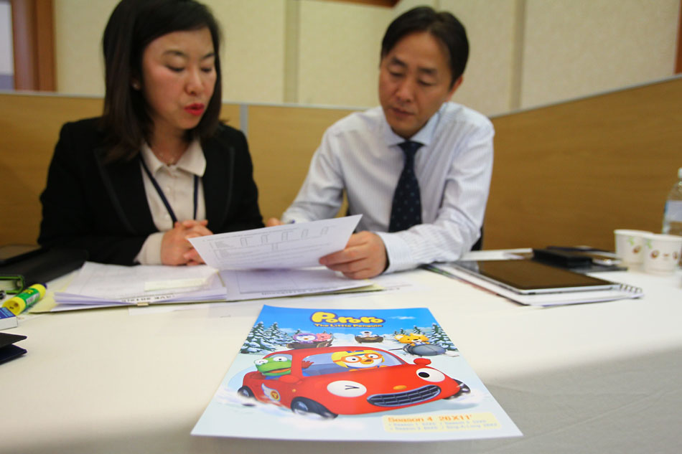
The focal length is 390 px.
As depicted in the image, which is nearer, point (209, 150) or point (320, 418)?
point (320, 418)

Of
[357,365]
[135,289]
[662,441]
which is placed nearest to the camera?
[357,365]

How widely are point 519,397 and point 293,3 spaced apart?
431 centimetres

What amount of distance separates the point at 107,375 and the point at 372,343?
0.90 feet

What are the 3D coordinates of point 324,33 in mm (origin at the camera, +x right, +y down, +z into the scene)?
(-172, -1971, 3961)

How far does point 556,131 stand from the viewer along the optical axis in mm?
1583

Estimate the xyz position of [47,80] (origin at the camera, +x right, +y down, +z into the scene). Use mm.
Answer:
(-2498, -1244, 3309)

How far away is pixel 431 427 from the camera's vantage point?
11.8 inches

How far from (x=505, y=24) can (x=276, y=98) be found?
2.18 m

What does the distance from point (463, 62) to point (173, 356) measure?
1.09 metres

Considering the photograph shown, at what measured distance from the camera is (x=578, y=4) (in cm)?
205

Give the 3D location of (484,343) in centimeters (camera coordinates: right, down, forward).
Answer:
(17, 14, 47)

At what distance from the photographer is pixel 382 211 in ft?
4.09

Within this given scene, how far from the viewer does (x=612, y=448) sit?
0.45 meters

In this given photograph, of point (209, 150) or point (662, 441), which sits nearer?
point (662, 441)

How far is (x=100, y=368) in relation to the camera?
1.30 ft

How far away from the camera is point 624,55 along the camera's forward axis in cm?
183

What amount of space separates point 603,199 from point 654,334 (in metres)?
1.05

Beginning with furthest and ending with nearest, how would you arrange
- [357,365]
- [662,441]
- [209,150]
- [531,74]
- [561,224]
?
1. [531,74]
2. [561,224]
3. [209,150]
4. [662,441]
5. [357,365]

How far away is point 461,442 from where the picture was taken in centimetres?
36

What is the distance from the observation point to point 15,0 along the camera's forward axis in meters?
3.11

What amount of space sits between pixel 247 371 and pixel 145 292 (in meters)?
0.33
